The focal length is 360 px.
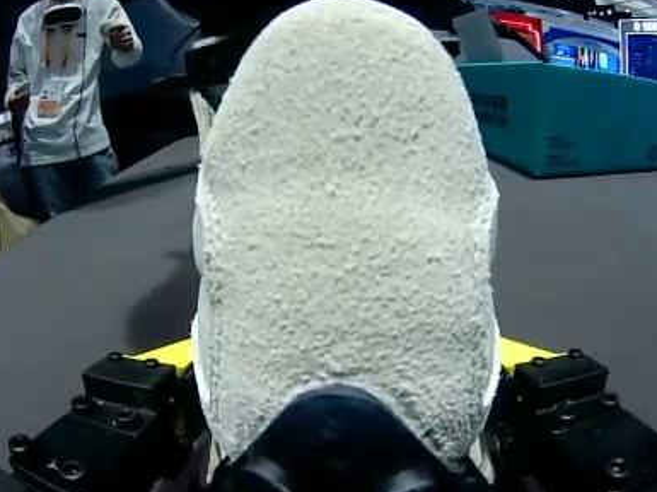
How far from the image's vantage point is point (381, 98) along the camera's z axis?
64 millimetres

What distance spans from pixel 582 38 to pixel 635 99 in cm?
672.2

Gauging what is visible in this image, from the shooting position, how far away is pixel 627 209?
0.905ft

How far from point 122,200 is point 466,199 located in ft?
1.497

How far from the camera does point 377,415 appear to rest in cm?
5.7

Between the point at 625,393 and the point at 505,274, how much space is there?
4.48 inches

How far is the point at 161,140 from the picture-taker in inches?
91.91

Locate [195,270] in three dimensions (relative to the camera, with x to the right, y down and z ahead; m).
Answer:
(-0.093, 0.019, 0.241)

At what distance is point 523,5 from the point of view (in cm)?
460.4

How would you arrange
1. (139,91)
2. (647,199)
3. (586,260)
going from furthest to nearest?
(139,91) > (647,199) > (586,260)

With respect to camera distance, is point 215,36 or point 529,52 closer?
point 215,36

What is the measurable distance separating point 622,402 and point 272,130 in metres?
0.164

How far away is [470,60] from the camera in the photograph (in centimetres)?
80.1

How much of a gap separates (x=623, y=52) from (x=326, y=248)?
7600 millimetres

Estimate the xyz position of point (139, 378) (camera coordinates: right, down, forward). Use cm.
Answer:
(-4.3, 3.1, 7.1)

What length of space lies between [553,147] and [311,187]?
41.7 centimetres

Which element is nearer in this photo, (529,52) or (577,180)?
(577,180)

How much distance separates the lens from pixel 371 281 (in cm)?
6.2

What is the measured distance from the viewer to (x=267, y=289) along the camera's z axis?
64 mm

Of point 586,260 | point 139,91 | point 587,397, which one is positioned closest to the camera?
point 587,397

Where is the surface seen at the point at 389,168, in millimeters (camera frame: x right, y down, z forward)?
(11, -14, 63)

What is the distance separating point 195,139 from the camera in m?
0.854

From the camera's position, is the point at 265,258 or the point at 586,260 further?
the point at 586,260
